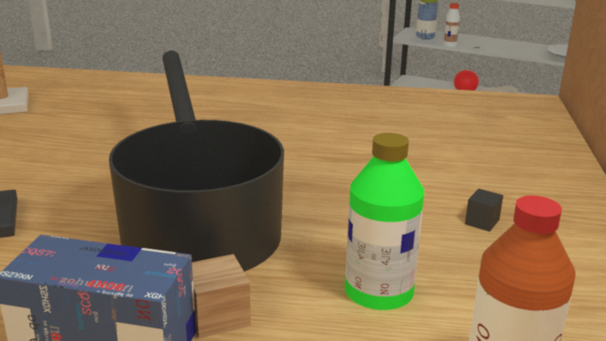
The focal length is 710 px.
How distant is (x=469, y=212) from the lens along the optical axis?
0.762 meters

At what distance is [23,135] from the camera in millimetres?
965

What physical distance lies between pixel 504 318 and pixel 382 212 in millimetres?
139

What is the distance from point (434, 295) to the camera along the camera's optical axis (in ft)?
2.143

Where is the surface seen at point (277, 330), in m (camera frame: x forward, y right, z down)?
(0.604, -0.022, 0.136)

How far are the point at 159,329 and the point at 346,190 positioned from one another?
365mm

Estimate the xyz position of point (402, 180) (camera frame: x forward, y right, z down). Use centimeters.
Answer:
(59.0, 8.2, 0.9)

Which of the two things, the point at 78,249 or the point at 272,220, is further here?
the point at 272,220

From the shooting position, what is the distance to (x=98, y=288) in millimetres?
522

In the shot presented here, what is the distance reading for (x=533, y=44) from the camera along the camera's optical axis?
92.49 inches

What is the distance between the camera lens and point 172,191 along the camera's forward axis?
2.050ft

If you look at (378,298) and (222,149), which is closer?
(378,298)

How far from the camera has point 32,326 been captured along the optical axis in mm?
547

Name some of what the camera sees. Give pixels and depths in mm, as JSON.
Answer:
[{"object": "pot", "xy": [195, 167], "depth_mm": 794}, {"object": "bottle", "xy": [384, 227], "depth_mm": 595}, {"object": "block", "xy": [483, 210], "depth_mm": 751}]

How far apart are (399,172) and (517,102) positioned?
0.592 metres

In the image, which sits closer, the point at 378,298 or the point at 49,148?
the point at 378,298

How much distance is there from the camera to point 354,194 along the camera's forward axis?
1.979ft

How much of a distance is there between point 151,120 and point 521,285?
67.0 centimetres
